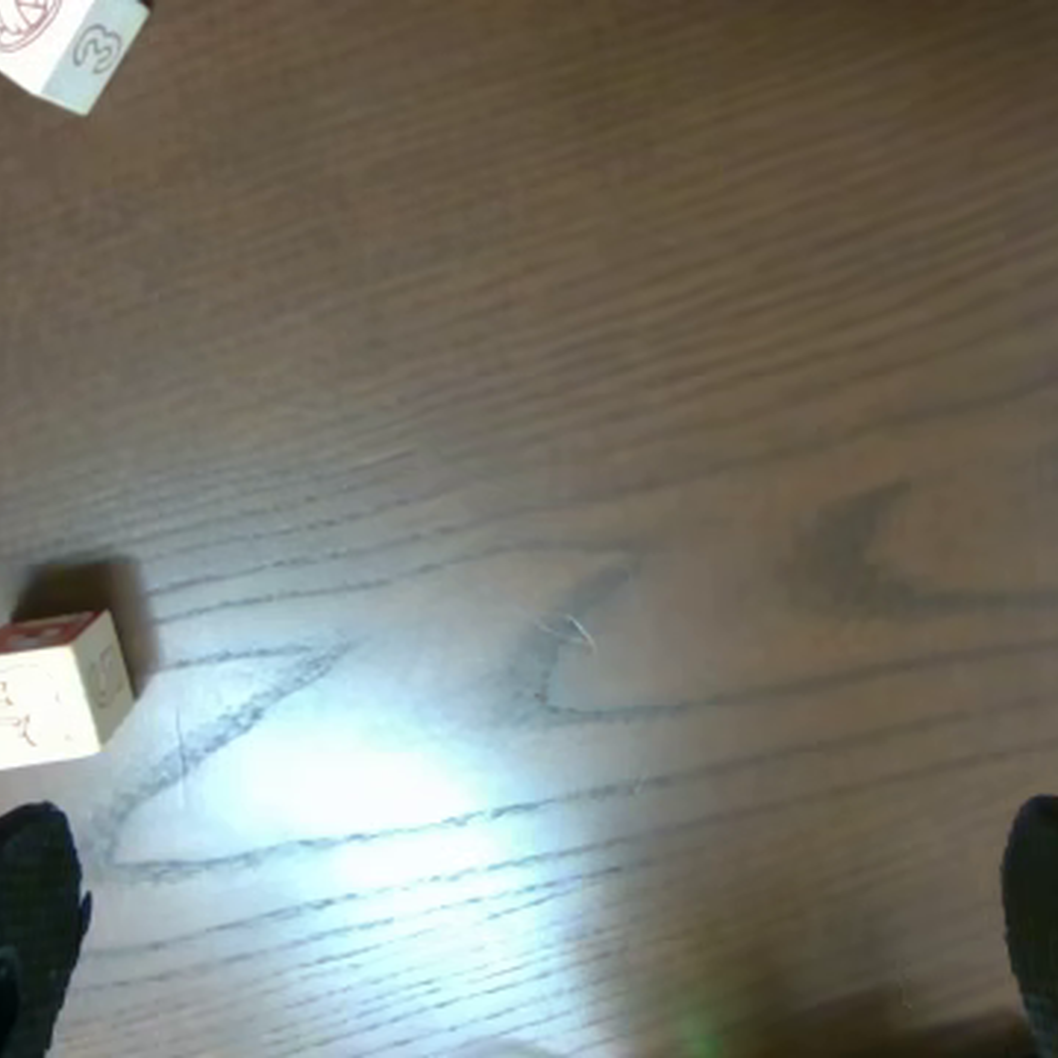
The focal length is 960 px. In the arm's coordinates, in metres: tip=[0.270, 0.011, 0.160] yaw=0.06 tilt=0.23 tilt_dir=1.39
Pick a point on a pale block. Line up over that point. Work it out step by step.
Pale block: pixel (42, 674)
Where the gripper would land: (494, 521)
Gap right in the picture ≈ -0.113 m
Gap up in the picture ≈ -0.031 m
Picture right, in the arm's axes = (cos(yaw), sin(yaw)) = (cos(0.06), sin(0.06)) = (0.998, 0.060)
Picture up, in the arm's axes = (-sin(yaw), cos(yaw)) = (-0.060, 0.998)
Move = gap right * picture right + gap up * picture up = -0.113 * (0.998, 0.060) + (-0.031) * (-0.060, 0.998) = (-0.111, -0.038) m
New position = tip + move = (0.270, 0.011) + (-0.111, -0.038) = (0.159, -0.027) m
Length of the move = sqrt((-0.111)^2 + (-0.038)^2) = 0.117 m
Lined up before the move (within 0.02 m)? 0.117 >= 0.02, so no
